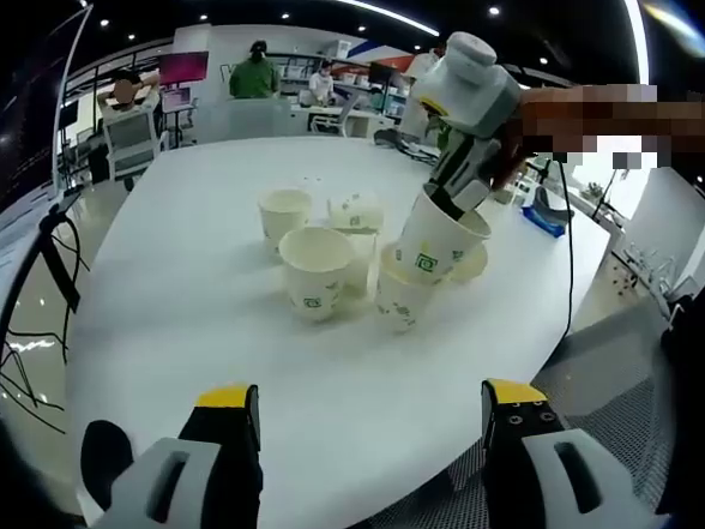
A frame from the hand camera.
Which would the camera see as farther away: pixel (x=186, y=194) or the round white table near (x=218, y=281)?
Pixel (x=186, y=194)
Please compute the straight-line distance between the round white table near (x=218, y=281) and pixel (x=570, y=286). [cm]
66.5 cm
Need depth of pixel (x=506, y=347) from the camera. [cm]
27.4 cm
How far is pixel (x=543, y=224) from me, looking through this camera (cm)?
66.1 cm
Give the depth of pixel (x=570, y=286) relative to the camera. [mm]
410 mm
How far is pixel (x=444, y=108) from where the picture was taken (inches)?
6.3 in
